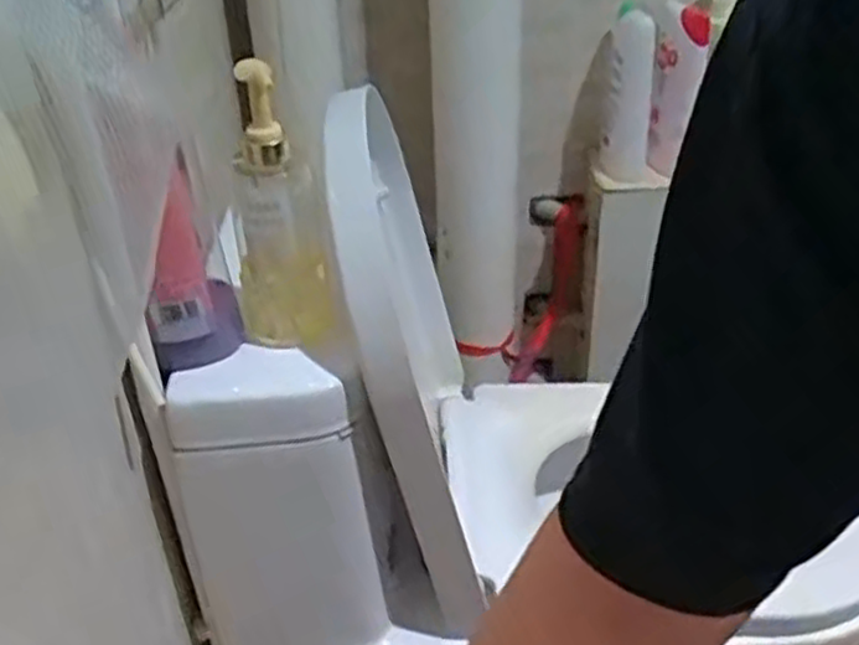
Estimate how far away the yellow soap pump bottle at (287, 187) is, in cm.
65.3
